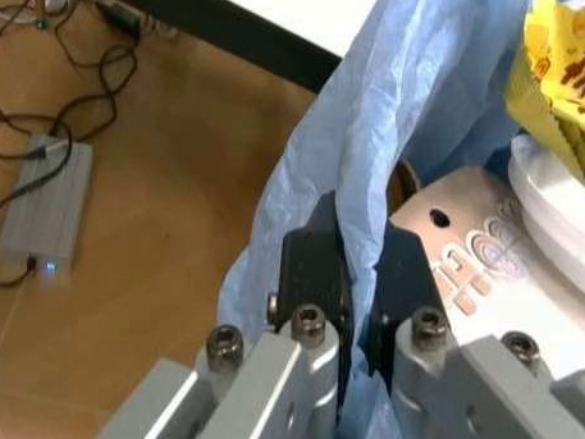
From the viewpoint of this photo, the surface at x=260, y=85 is 145.6 centimeters away.
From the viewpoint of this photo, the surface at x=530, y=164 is 14.3 centimeters away.
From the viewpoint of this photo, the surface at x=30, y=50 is 117.2 centimeters away.
